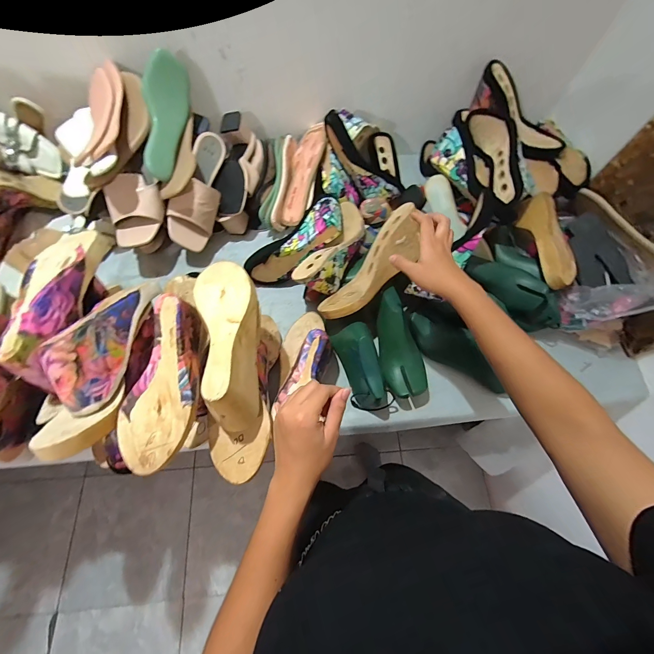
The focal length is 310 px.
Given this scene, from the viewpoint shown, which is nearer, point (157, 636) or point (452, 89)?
point (452, 89)

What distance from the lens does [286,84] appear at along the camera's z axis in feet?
2.450

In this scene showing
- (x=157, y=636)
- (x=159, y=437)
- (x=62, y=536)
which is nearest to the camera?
(x=159, y=437)

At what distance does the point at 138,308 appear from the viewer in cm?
43.5

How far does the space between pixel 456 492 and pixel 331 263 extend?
1.124m

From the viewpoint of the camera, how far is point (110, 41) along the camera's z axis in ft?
2.053

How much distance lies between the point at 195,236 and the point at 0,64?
20.52 inches

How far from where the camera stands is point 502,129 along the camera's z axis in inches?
25.24

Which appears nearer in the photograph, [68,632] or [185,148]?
[185,148]

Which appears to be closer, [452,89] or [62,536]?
[452,89]

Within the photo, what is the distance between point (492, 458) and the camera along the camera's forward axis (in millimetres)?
959

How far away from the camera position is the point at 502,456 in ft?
3.066

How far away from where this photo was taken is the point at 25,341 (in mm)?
367

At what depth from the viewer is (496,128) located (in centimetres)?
64.9

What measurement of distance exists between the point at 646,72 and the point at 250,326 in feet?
2.742

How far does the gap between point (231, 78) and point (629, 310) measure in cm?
88.5

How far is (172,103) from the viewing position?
0.611 metres

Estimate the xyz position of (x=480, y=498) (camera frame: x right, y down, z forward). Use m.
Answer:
(0.584, 0.649, 1.188)

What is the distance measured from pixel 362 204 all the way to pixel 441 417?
0.455 m

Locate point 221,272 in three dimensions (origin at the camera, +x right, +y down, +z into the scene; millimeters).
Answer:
(-150, -78, 444)

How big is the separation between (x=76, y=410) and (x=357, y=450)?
1050 millimetres

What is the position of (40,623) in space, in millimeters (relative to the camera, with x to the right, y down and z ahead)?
(-951, 983, 1038)

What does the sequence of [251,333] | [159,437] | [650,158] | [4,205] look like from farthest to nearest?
[4,205]
[650,158]
[251,333]
[159,437]
